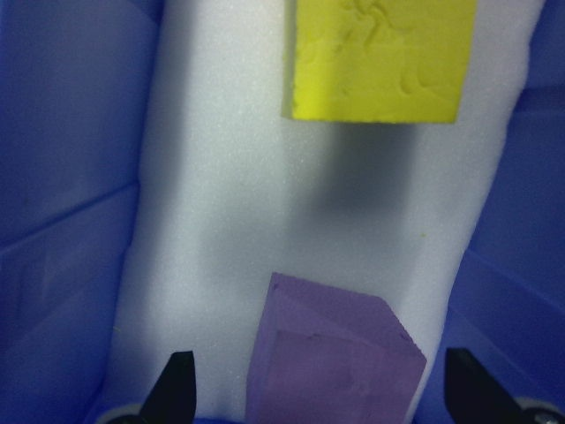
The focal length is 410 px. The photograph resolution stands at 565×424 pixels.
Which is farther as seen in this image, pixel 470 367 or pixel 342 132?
pixel 342 132

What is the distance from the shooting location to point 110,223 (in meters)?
0.174

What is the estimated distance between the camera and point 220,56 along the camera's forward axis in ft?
0.608

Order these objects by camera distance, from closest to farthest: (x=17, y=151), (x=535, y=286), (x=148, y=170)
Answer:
(x=17, y=151) → (x=535, y=286) → (x=148, y=170)

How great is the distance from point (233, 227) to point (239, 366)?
7.6 cm

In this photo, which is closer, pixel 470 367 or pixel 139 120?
pixel 470 367

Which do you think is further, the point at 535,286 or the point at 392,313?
the point at 392,313

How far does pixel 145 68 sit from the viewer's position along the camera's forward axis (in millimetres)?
178

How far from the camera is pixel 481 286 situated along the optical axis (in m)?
0.197

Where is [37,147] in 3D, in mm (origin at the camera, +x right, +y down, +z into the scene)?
(-72, -19, 118)

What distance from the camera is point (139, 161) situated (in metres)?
0.193

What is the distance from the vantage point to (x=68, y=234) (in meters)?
0.143

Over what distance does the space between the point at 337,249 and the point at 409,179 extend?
0.050 m

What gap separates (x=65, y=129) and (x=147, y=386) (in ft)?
0.506

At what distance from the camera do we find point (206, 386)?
22.0cm

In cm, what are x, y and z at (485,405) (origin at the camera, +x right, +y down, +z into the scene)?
(5.5, 5.3, 11.2)

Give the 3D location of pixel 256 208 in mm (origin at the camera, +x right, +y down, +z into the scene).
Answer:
(-15, -2, 202)

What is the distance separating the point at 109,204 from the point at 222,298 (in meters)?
0.075

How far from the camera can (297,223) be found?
0.670 feet

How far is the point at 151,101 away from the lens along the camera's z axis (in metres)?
0.188

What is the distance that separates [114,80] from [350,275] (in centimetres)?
14.0

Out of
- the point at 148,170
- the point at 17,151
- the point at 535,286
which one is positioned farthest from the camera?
the point at 148,170
